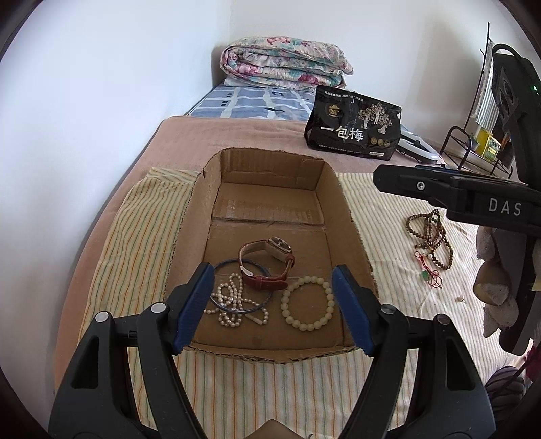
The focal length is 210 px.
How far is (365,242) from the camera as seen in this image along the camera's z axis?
272 mm

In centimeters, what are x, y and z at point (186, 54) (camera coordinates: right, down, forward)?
(-29.7, -55.2, 52.3)

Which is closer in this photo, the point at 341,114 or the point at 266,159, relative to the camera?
the point at 266,159

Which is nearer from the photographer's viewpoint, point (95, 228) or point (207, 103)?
point (95, 228)

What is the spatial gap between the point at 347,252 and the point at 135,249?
255mm

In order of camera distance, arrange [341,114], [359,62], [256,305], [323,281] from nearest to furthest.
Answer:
1. [256,305]
2. [323,281]
3. [341,114]
4. [359,62]

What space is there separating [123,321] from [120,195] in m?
0.307

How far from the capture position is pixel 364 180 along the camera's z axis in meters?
0.385

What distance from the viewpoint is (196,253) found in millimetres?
208

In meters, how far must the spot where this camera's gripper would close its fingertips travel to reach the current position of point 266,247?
0.101

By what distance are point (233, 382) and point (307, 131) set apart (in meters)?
0.488

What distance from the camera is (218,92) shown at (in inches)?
34.58

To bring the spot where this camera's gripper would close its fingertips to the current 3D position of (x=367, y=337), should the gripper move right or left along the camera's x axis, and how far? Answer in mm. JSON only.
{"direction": "right", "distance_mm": 36}

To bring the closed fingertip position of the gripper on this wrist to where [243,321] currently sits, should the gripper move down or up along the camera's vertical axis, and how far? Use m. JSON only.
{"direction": "down", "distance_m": 0.070}

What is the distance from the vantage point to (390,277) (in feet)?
0.765

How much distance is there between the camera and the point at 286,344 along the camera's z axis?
169 mm

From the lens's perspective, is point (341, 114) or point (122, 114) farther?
point (341, 114)

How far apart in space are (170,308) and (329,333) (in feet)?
0.551

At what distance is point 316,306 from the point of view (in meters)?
0.198

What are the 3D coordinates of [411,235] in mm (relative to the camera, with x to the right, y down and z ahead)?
(232, 37, 289)

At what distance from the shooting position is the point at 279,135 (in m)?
0.494

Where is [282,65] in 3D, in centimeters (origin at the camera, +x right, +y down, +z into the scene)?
(5.7, -79.8, 92.4)

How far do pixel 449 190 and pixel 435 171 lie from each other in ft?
0.057

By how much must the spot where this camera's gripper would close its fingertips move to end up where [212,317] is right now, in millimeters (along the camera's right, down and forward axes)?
(-57, 67, 48)

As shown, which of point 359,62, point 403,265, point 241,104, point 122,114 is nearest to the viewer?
point 403,265

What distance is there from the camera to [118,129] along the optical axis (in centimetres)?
30.0

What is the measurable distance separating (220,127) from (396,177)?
0.481 meters
